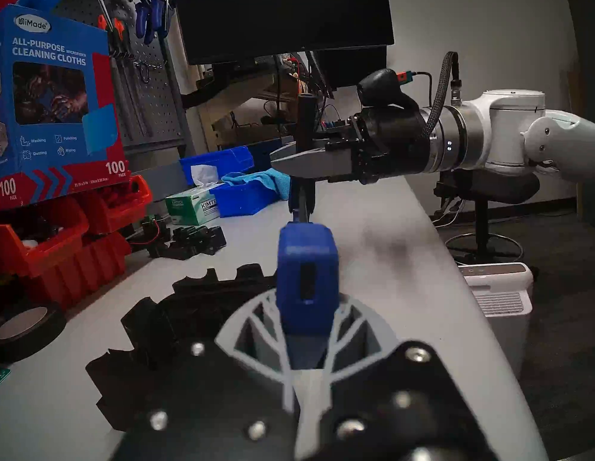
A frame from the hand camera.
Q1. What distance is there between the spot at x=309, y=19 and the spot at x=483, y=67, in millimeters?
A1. It comes to 2010 millimeters.

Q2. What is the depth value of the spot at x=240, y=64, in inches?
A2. That's 29.3 inches.

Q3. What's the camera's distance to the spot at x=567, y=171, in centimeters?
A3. That's 29.4 centimeters.

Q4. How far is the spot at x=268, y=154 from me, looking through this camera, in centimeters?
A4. About 108.0 centimeters from the camera.

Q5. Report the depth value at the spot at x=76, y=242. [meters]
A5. I'd estimate 0.363 meters.

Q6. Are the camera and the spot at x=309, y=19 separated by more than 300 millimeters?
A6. Yes.

